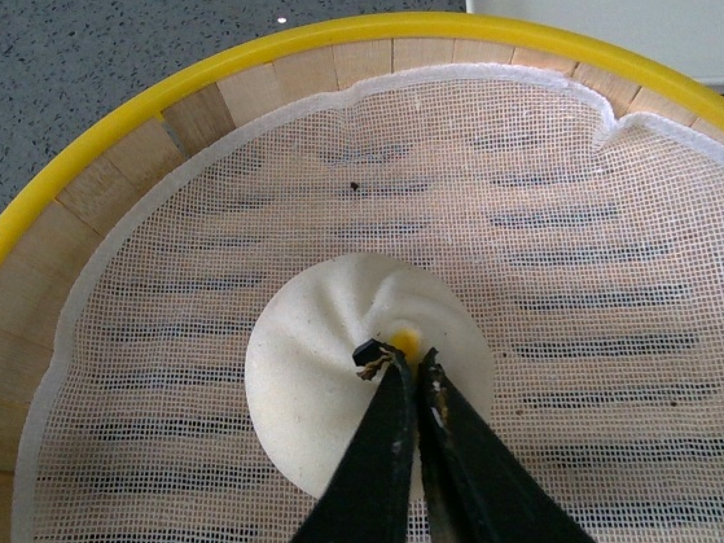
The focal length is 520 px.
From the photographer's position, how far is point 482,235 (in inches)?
6.18

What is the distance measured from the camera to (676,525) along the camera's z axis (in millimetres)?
122

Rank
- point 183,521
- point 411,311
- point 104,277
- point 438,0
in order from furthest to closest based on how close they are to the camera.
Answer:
point 438,0 → point 104,277 → point 183,521 → point 411,311

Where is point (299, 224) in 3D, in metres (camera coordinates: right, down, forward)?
(-0.019, -0.015, 0.161)

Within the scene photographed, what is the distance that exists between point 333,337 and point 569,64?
102 mm

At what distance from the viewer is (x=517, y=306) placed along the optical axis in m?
0.148

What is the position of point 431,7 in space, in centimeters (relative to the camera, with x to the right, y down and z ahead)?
(3.2, -12.0, 23.3)

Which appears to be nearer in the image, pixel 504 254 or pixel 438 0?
pixel 504 254

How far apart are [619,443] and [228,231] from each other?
125mm

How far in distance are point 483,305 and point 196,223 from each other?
91mm

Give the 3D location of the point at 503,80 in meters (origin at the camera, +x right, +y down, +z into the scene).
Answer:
(0.042, -0.057, 0.154)

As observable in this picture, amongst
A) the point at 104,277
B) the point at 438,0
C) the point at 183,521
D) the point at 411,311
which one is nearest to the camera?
the point at 411,311

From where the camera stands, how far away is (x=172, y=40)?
0.773 feet

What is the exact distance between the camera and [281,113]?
0.161m

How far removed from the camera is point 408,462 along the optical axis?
7.1cm

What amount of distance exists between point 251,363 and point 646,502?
3.98 inches

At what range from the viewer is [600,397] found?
13.6 centimetres

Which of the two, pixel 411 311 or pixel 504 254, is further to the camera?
pixel 504 254

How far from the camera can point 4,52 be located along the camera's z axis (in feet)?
0.800

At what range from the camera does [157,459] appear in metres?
0.135

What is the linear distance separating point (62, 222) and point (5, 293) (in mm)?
23

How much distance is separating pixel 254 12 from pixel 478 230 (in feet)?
0.527
